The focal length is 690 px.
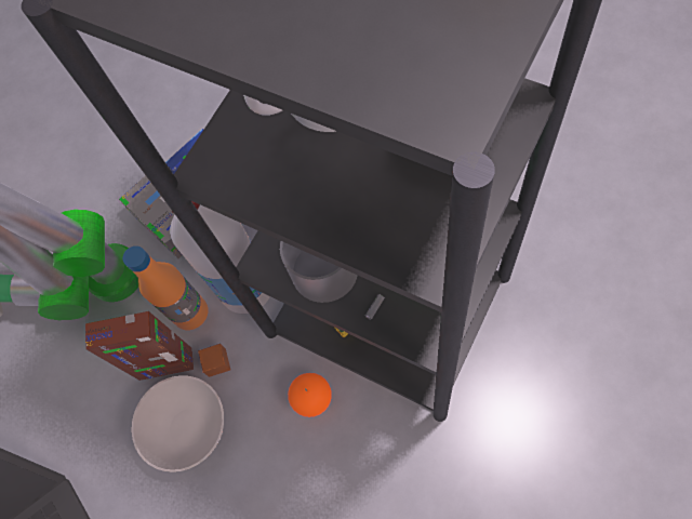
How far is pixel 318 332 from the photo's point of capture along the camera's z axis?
1.048 m

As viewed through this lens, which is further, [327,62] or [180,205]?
[180,205]

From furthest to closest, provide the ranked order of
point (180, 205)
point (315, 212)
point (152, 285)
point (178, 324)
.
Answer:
point (178, 324)
point (152, 285)
point (180, 205)
point (315, 212)

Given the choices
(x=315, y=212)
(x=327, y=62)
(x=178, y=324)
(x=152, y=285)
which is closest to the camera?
(x=327, y=62)

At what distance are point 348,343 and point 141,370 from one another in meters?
0.310

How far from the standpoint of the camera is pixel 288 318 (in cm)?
106.2

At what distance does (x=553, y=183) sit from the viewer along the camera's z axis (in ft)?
3.672

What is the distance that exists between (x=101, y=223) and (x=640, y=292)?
81.3cm

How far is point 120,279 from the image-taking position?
109.4 centimetres

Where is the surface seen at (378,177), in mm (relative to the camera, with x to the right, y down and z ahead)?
(29, -73, 613)

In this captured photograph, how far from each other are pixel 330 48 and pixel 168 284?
0.631 m

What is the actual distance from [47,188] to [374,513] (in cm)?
78.7

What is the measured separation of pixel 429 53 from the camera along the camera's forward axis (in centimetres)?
37.6

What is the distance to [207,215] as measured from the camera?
2.772 feet

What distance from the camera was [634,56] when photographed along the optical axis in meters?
1.196

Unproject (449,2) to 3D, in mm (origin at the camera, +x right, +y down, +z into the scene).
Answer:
(58, -145, 388)

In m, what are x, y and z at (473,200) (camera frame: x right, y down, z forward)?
(0.065, -0.030, 0.354)

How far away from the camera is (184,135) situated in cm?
122.9

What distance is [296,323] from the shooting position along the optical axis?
1057 millimetres

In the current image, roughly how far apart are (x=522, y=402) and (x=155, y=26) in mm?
774

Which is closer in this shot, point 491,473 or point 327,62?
point 327,62

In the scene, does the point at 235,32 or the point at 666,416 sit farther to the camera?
the point at 666,416

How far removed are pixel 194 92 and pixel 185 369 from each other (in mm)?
522
